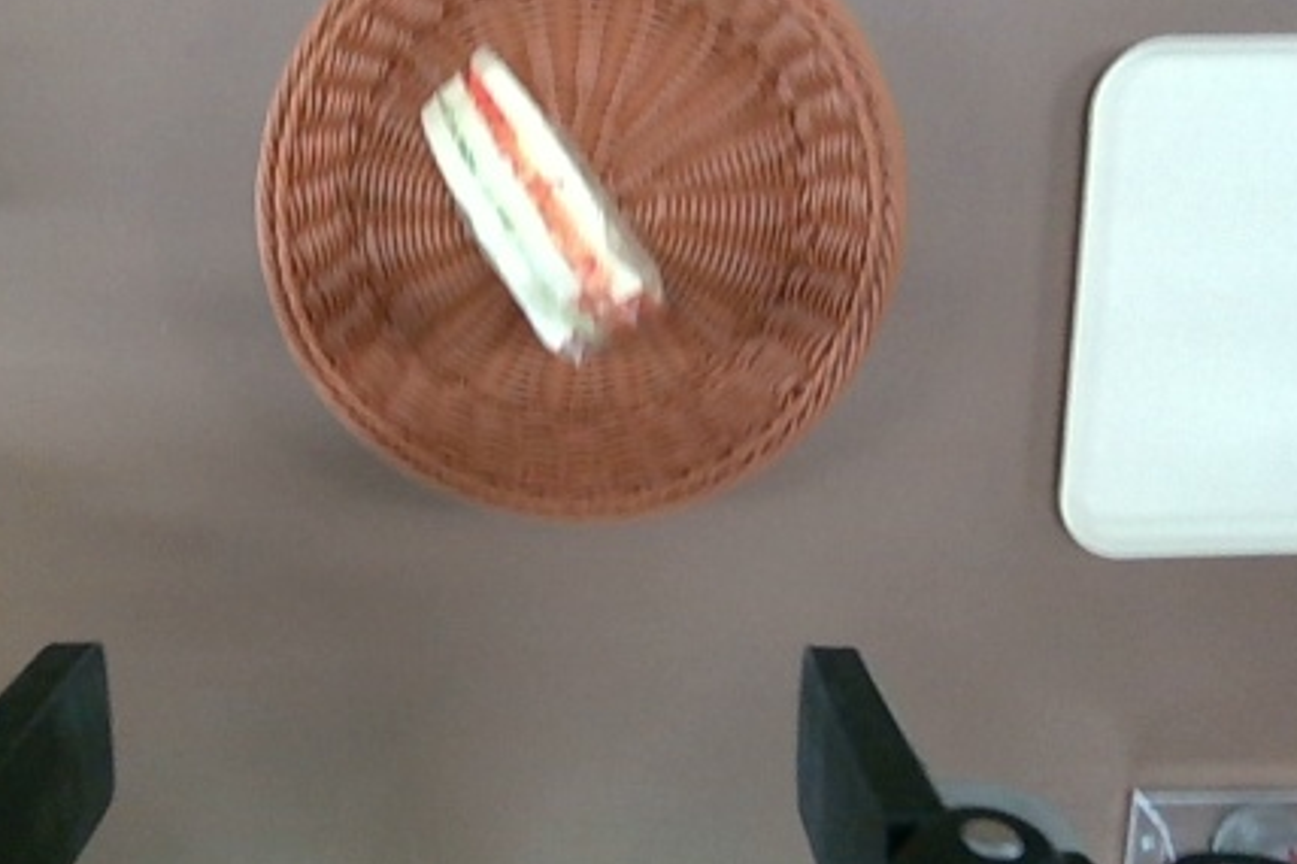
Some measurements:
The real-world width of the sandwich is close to 55 mm.
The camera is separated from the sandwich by 495 mm.
